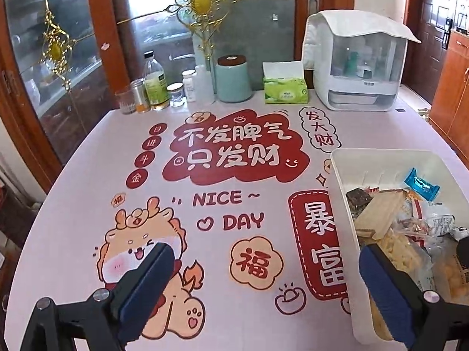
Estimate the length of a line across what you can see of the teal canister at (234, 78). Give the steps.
True size: about 10.4 cm
Edge pixels: (214, 80), (249, 77)
Apparent size = sqrt((249 - 214)^2 + (80 - 77)^2) = 35 px
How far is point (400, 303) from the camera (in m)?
0.067
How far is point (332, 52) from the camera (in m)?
0.525
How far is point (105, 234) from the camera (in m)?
0.371
